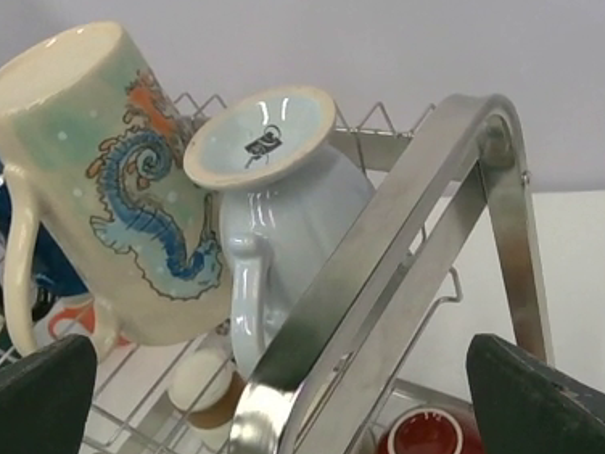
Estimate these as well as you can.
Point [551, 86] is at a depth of 69.2 centimeters.
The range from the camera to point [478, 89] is 72.1 centimeters.
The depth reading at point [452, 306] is 70.0 centimeters.
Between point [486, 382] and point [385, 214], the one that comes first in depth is point [486, 382].
